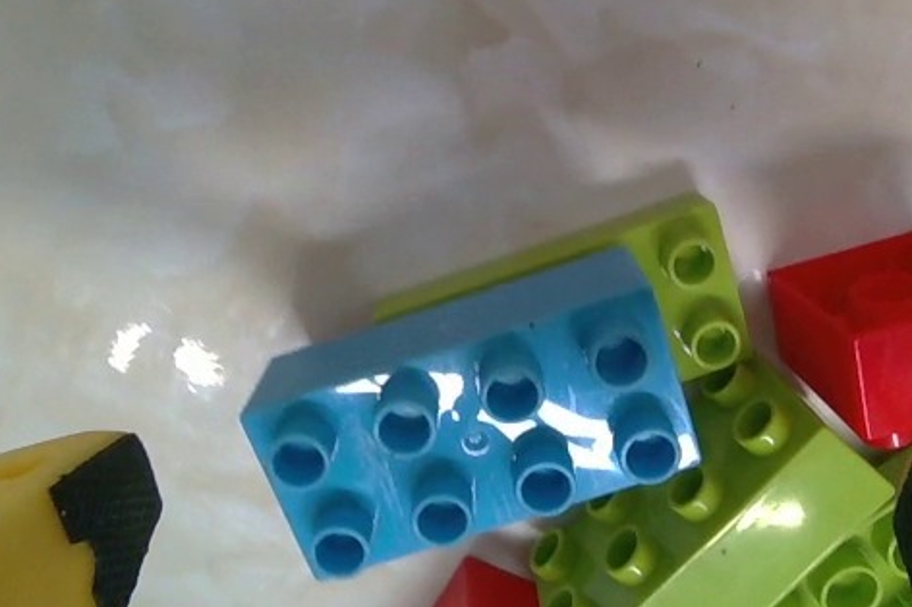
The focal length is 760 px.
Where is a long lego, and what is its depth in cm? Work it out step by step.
Location: (522, 399)
Opposite edges: (270, 483), (667, 354)
Size in the image = √((667 - 270)² + (483 - 354)²) = 417 px
Physical size ≈ 6.0 cm
Depth = focal length · physical size / size in the image = 760 · 6.0 / 417 = 10.9 cm
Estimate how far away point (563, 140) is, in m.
0.137
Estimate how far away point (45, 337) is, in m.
0.136
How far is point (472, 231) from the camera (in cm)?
13.9
